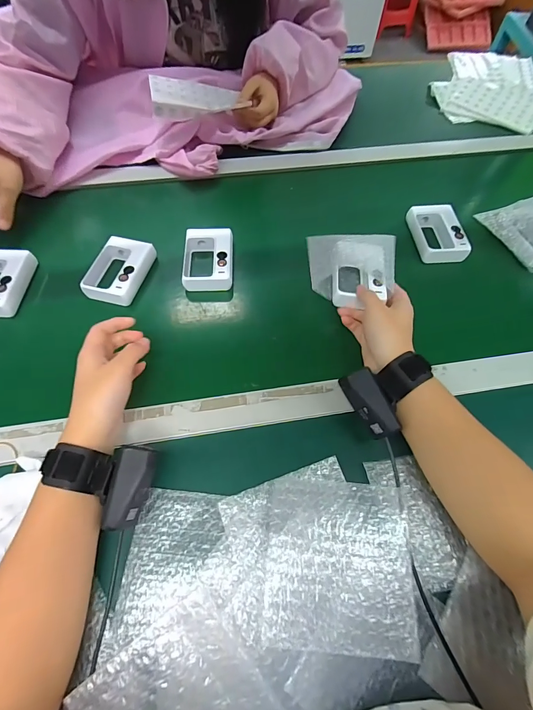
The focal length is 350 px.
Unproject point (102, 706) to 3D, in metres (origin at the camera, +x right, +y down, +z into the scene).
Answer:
(-0.118, 0.253, 0.250)

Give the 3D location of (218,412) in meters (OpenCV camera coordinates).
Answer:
(-0.053, 0.064, 0.389)

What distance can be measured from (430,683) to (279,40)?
853 millimetres

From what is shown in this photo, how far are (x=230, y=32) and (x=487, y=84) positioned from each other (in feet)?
1.672

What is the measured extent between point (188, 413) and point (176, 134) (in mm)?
491

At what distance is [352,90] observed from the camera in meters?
0.647

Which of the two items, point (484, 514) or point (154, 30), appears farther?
point (154, 30)

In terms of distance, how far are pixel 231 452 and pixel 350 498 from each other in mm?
166

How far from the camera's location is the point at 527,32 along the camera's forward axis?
3.417 ft

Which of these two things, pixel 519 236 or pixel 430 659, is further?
pixel 519 236

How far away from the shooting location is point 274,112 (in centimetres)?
60.8

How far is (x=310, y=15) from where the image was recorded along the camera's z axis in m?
0.644

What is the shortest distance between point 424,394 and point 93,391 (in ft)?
1.038

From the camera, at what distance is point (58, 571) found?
0.873 feet

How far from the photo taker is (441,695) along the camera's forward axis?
0.270 m

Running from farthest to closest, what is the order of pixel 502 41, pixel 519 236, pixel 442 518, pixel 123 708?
pixel 502 41 > pixel 519 236 > pixel 442 518 > pixel 123 708

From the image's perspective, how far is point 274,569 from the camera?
0.290 m

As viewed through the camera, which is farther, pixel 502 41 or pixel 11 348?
pixel 502 41

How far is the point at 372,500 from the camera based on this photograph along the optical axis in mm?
318

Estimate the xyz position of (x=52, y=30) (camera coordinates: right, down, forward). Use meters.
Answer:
(-0.339, -0.513, 0.551)

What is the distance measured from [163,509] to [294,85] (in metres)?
0.711

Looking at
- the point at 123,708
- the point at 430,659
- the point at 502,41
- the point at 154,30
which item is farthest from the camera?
the point at 502,41

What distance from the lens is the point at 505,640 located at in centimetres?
28.5
